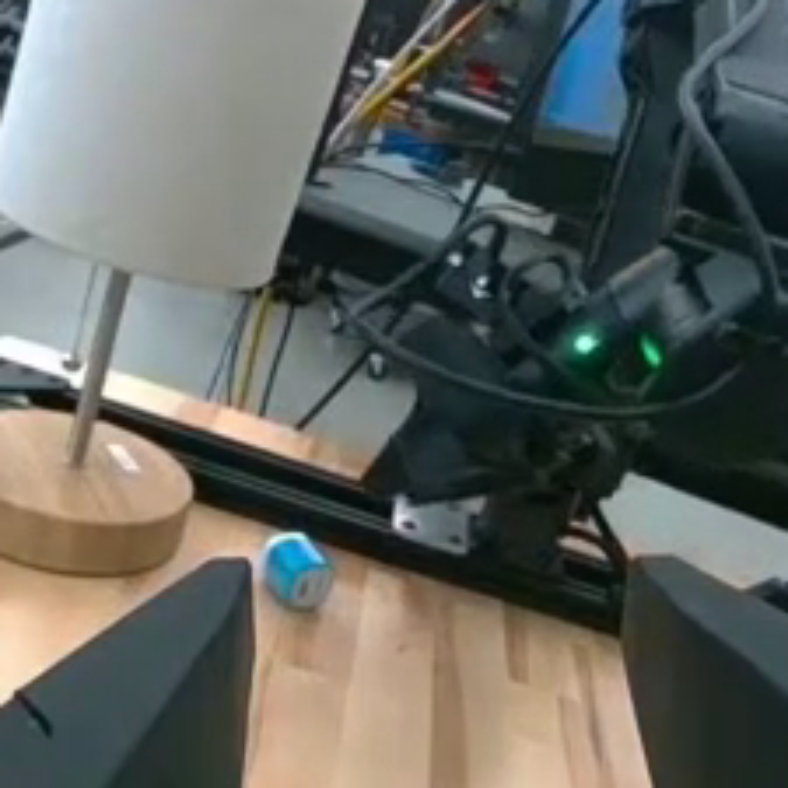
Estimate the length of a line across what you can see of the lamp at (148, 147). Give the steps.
Actual size ~ 14.2 cm
Edge pixels: (9, 101), (295, 196)
Apparent size = sqrt((295 - 9)**2 + (196 - 101)**2) = 301 px
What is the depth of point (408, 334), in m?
0.51
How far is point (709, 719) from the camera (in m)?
0.09
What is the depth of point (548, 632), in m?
0.69
